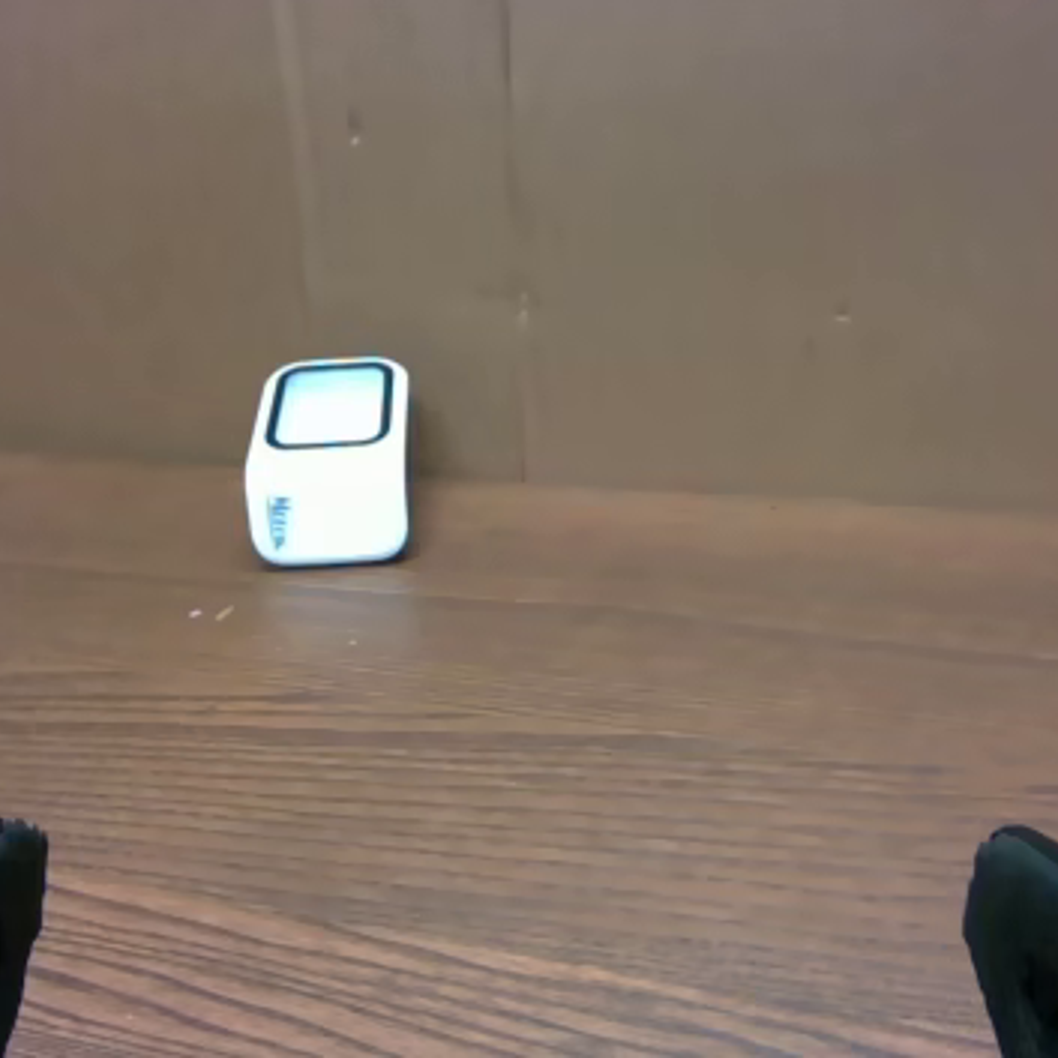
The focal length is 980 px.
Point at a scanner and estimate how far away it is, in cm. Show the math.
Pixel: (334, 457)
Opposite edges: (244, 463), (409, 463)
Span in pixels = 409 − 244 = 165 px
Real span ≈ 9.2 cm
Depth = focal length × real span ÷ span in pixels = 980 × 9.2 ÷ 165 = 54.6 cm
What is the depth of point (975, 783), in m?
0.370
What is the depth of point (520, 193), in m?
0.585
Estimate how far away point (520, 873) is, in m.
0.340
